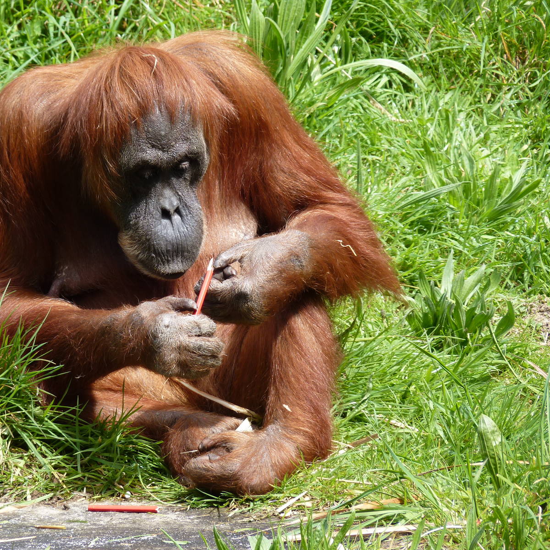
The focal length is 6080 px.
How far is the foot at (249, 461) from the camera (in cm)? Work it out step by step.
Endpoints: (183, 466), (302, 458)
Real size ≈ 15.6 cm
Size in pixels = √((302 - 183)² + (466 - 458)²) = 119 px
Distance = focal length × real size / size in pixels = 6080 × 15.6 / 119 = 797.0 cm
